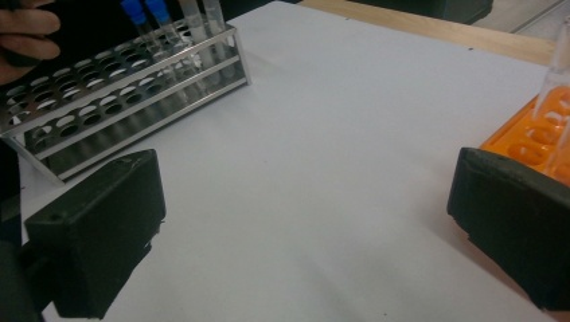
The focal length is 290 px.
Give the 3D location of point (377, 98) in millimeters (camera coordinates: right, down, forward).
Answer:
(99, -66, 311)

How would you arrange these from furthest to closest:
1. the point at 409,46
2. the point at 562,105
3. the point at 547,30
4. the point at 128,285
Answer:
the point at 547,30, the point at 409,46, the point at 128,285, the point at 562,105

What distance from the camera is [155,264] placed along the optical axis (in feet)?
0.708

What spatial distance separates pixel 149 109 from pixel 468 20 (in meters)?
1.881

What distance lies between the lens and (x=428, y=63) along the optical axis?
34.2 centimetres

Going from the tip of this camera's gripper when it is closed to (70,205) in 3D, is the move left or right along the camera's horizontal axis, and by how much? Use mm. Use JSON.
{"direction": "left", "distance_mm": 52}

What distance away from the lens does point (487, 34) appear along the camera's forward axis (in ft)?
1.318

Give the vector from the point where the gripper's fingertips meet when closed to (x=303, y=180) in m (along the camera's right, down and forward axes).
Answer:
(0.007, 0.010, 0.137)

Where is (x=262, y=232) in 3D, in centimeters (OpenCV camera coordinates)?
(-1.6, 5.4, 22.0)

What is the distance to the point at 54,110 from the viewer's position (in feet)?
0.862

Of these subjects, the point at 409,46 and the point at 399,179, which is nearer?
the point at 399,179

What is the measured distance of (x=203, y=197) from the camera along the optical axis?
25.4 centimetres

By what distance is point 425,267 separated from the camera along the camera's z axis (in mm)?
182

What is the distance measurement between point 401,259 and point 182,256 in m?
0.154

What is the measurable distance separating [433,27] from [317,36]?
17.6 cm

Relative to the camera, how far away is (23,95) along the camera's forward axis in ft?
0.998

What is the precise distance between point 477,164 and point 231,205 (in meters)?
0.196

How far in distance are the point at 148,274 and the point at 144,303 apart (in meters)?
0.021

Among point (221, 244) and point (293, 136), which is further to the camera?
point (293, 136)

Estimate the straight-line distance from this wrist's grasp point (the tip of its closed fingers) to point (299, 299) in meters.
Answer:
0.106

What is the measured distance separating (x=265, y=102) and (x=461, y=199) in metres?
0.282

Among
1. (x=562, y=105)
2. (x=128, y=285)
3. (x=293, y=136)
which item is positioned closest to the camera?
(x=562, y=105)

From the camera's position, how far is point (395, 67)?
0.348 meters

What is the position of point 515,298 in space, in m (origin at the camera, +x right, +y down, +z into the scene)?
(0.129, 0.077, 0.162)

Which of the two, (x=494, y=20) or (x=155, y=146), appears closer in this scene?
(x=155, y=146)

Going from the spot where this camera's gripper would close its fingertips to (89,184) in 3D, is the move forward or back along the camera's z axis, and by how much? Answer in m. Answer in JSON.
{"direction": "back", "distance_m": 0.045}

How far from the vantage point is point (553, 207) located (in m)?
0.060
